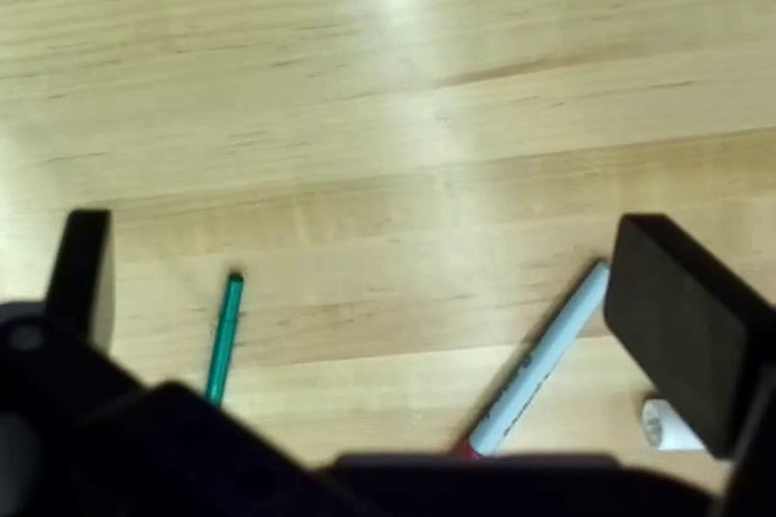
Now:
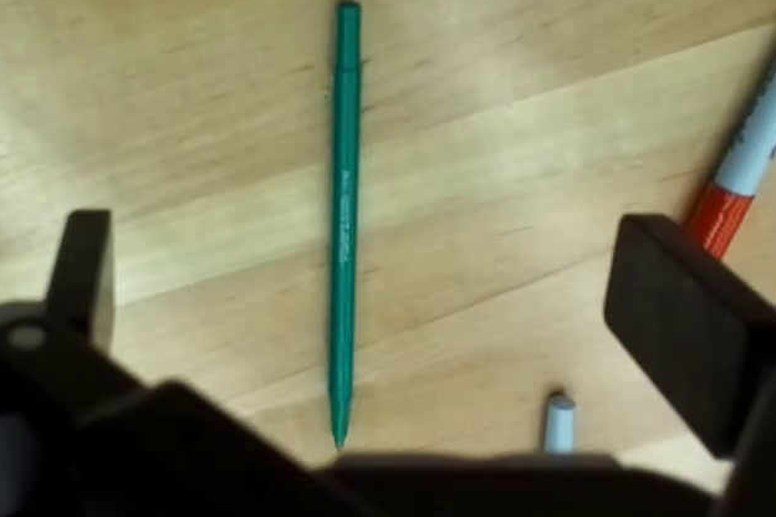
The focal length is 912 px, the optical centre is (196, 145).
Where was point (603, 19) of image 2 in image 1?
[408, 320]
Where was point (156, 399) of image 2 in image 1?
on the gripper
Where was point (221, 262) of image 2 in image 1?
hidden
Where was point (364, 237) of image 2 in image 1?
hidden
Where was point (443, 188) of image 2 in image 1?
[284, 407]
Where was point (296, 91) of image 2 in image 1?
[193, 324]
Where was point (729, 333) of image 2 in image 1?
on the gripper
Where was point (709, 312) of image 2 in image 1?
on the gripper
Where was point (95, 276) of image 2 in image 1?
on the gripper
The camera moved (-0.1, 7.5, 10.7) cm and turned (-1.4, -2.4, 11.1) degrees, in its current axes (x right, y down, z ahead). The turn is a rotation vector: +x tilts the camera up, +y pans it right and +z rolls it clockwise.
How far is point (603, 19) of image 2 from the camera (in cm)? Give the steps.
Same point in image 1: (408, 320)
Lens distortion: small
Without the rotation = (408, 320) rotated by (1.4, 2.4, -11.1) degrees = (476, 251)
Shift in y = 251 - 19 = 232 px
Pixels from centre = 251 - 145 = 106 px
Depth = (focal length · move down - pixels from centre · move ahead) / shift = (912 · 7.5 - 106 · 10.7) / 232 = (6840 - 1134.2) / 232 = 5705.8 / 232 = 24.6 cm
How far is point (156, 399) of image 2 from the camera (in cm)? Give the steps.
Same point in image 1: it moves with the camera, so can't triangulate
Depth by eye ≈ 9.4 cm
